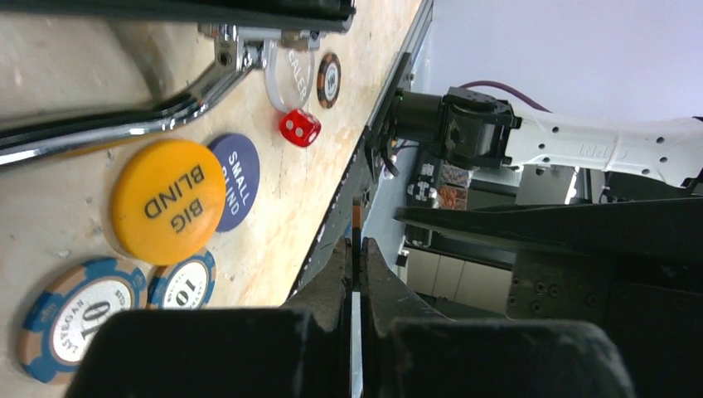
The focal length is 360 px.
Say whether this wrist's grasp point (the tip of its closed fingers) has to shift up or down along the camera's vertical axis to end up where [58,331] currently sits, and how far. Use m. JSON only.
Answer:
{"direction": "down", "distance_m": 0.020}

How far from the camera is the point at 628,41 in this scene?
59.0cm

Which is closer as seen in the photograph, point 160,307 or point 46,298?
point 46,298

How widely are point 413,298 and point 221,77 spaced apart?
9.4cm

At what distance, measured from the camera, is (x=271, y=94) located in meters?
0.193

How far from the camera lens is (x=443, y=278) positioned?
461.9 centimetres

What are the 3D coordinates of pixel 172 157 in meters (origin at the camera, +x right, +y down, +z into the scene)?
(-0.067, -0.015, 0.129)

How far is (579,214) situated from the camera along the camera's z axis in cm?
13.3

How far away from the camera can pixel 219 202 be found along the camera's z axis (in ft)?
0.512

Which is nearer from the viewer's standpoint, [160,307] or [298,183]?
[160,307]

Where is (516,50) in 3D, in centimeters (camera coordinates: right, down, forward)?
(30.0, -27.8, 66.8)

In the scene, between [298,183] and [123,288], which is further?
[298,183]

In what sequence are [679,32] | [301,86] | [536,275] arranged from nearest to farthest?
1. [536,275]
2. [301,86]
3. [679,32]

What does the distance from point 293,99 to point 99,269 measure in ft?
0.438

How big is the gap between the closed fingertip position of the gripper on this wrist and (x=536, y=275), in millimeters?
92

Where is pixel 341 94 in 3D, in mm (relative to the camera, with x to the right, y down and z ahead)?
(-14, -88, 301)

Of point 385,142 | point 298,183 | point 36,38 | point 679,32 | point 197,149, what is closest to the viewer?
point 36,38

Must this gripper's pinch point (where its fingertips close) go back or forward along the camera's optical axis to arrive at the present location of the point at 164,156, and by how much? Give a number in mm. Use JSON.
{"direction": "back", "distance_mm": 23}

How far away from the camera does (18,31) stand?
0.084 m

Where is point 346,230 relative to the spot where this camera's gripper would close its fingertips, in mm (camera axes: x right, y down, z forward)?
(-12, 15, 241)

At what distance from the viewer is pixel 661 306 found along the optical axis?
0.420 ft

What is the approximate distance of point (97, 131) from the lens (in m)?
0.097

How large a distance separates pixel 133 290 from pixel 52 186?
4.8 centimetres

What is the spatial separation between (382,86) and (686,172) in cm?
33.8

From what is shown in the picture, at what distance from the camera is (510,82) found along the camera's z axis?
71.9cm

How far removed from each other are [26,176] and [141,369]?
92 millimetres

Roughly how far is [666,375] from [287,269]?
0.703ft
